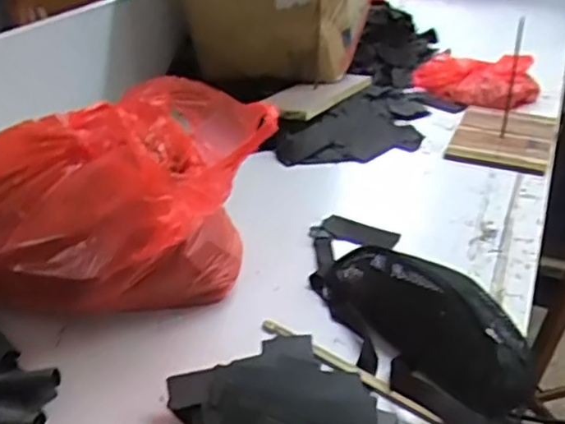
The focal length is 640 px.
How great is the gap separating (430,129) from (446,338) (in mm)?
744

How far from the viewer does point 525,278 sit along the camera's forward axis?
0.93 meters

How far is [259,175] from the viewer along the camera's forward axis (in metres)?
1.22

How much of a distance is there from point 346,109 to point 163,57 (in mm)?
474

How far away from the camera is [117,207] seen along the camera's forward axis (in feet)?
2.19

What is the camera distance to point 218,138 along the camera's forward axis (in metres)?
0.96

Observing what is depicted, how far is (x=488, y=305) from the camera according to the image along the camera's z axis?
0.81 metres

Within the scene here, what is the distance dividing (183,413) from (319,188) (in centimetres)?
63.8

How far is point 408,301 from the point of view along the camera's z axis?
2.666 ft

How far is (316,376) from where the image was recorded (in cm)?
67.2

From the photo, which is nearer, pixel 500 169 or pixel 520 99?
pixel 500 169

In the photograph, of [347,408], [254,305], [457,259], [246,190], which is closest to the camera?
[347,408]

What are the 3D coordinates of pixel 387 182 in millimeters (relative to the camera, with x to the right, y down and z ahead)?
(200, -56, 1234)

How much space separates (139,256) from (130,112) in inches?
7.87

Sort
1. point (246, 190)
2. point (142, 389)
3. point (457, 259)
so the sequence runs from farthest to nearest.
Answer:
point (246, 190)
point (457, 259)
point (142, 389)

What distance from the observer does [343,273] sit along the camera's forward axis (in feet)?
2.91

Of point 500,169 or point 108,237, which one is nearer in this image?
point 108,237

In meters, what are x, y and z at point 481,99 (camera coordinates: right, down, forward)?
(0.455, -0.256, 1.484)

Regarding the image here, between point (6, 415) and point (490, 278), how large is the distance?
0.66m

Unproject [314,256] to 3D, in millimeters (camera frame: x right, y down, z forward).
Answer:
(46, 65, 931)

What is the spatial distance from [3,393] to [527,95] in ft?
4.52

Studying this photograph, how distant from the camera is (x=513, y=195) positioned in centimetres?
114.3
